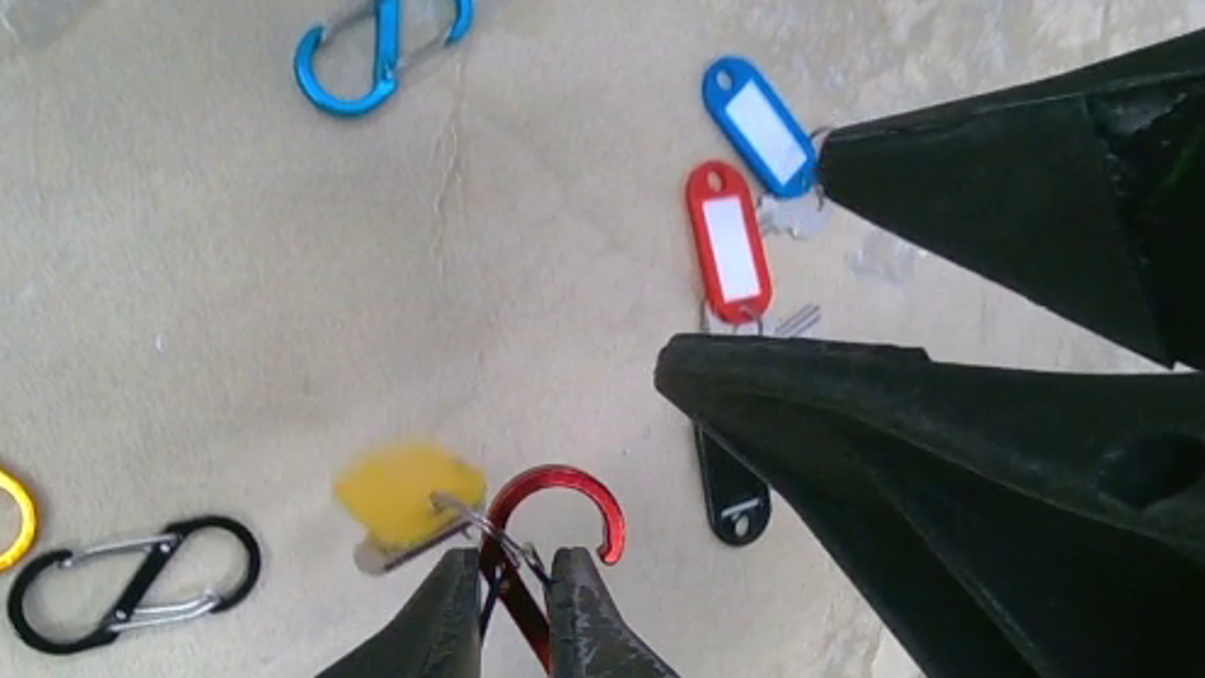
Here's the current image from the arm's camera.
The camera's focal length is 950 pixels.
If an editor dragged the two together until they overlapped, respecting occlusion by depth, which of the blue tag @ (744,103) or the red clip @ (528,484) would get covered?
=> The blue tag.
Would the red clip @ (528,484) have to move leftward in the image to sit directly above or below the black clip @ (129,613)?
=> Yes.
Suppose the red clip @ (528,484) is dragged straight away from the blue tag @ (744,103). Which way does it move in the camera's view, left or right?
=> Left.
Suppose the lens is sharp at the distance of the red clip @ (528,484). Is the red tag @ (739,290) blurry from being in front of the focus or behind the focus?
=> Behind the focus.
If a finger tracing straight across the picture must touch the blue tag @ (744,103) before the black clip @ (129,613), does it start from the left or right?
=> Right.
